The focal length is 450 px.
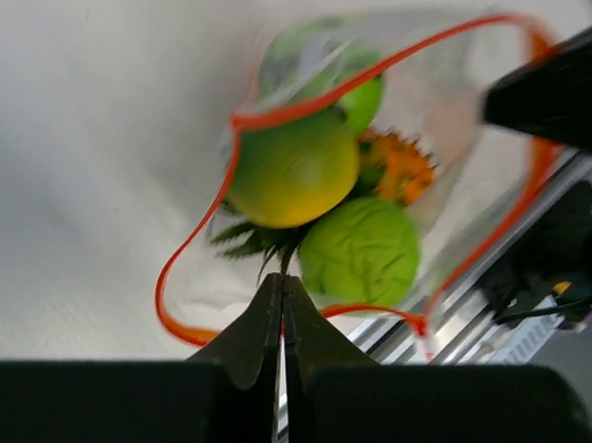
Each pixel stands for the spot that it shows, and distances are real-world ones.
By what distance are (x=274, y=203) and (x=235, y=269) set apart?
168mm

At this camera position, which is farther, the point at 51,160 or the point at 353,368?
the point at 51,160

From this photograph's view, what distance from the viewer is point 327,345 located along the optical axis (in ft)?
0.285

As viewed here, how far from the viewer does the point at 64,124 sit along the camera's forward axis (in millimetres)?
332

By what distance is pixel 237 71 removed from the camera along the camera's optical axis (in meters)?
0.380

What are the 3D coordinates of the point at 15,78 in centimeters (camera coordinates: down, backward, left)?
(-10.5, -32.1, 20.5)

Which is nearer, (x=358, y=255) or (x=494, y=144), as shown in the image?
(x=358, y=255)

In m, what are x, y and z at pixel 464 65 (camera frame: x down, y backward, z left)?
(-0.163, -0.467, -0.176)

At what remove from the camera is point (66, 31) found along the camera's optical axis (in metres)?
0.334

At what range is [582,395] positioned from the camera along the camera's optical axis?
0.522 meters

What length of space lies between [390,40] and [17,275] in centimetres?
38.3

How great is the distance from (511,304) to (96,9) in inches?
18.82

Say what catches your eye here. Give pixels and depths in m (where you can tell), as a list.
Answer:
- orange-red zipper (381,64)
- yellow-green fruit (290,169): 0.215 m
- green apple (365,251): 0.241 m

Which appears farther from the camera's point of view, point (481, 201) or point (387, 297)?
point (481, 201)

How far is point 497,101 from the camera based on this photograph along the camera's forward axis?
153 millimetres

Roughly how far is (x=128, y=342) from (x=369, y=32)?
351mm

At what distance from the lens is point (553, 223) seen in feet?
1.622

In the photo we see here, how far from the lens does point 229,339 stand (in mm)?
90
